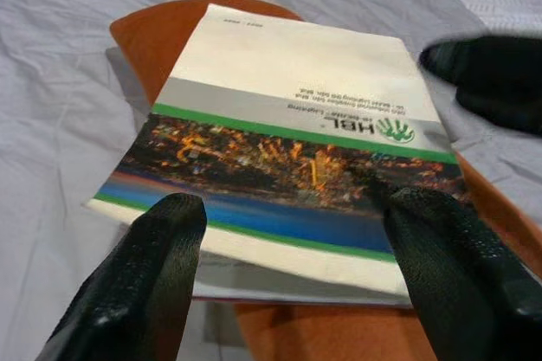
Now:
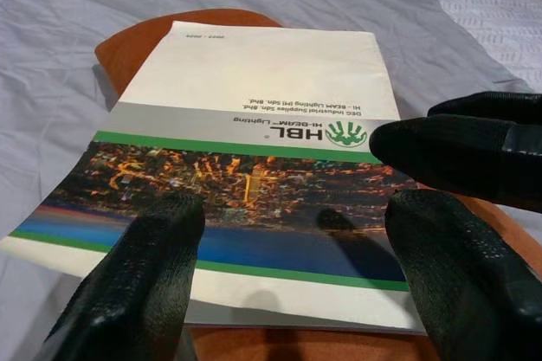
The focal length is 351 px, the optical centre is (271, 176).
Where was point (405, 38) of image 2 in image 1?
[420, 25]
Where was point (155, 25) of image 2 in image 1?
[173, 8]
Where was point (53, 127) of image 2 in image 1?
[70, 115]
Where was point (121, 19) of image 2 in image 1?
[131, 1]
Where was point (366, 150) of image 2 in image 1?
[415, 147]
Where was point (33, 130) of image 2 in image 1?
[50, 118]
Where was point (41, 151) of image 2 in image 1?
[61, 141]
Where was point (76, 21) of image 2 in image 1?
[85, 2]
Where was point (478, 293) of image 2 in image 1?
on the gripper
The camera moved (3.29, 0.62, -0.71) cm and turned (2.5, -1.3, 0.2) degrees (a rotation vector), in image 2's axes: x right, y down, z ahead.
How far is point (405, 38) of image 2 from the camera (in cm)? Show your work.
Same point in image 1: (420, 25)
Lens distortion: small
With the camera's turn undone = (420, 25) rotated by (-2.5, 1.3, -0.2) degrees = (426, 41)
Shift in x = 426 − 405 = 21 px
Pixels from centre = 426 − 271 = 155 px
Depth = (focal length × move right − pixels from centre × move ahead) ÷ shift = (351 × 3.29 − 155 × (-0.71)) ÷ 21 = (1154.79 − (-110.05)) ÷ 21 = 1264.84 ÷ 21 = 60.2 cm
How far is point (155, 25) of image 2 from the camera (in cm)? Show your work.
Same point in image 1: (173, 8)
Lens distortion: small
With the camera's turn undone = (173, 8) rotated by (-2.5, 1.3, -0.2) degrees = (183, 28)
Shift in x = 183 − 155 = 28 px
Pixels from centre = 183 − 271 = -88 px
Depth = (focal length × move right − pixels from centre × move ahead) ÷ shift = (351 × 3.29 − (-88) × (-0.71)) ÷ 28 = (1154.79 − 62.48) ÷ 28 = 1092.31 ÷ 28 = 39.0 cm
